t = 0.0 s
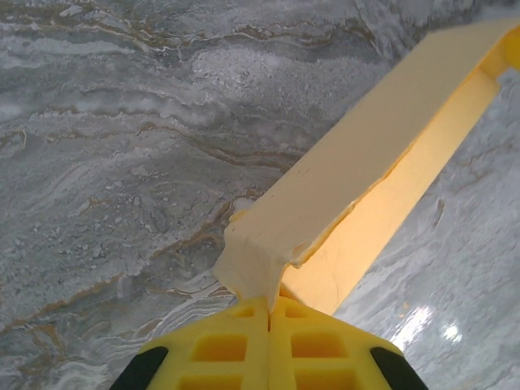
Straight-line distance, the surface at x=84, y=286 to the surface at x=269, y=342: 165 millimeters.
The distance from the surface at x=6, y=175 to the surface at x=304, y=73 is 223 millimeters.
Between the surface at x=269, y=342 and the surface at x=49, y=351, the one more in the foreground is the surface at x=269, y=342.
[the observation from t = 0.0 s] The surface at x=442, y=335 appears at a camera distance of 215 millimeters.
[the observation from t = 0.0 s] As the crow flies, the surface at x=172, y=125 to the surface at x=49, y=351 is 157 millimeters.
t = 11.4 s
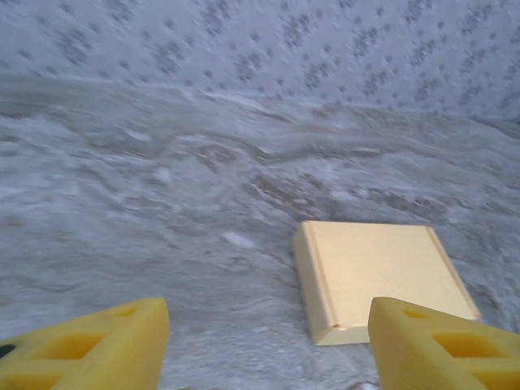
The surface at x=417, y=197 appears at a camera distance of 442 millimeters.
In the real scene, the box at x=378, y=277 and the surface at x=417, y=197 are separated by 204 millimeters, point to point.
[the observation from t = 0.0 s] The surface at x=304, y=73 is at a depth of 262 millimeters.
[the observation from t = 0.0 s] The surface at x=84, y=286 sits 188 millimeters from the camera.
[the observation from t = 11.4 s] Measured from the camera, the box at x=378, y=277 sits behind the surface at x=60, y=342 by 218 millimeters.
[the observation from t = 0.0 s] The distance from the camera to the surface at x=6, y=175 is 199 millimeters.
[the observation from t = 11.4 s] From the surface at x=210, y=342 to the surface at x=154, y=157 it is 213 millimeters.
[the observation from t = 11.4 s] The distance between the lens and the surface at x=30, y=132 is 345 millimeters.
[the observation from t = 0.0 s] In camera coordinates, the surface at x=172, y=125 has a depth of 228 millimeters.
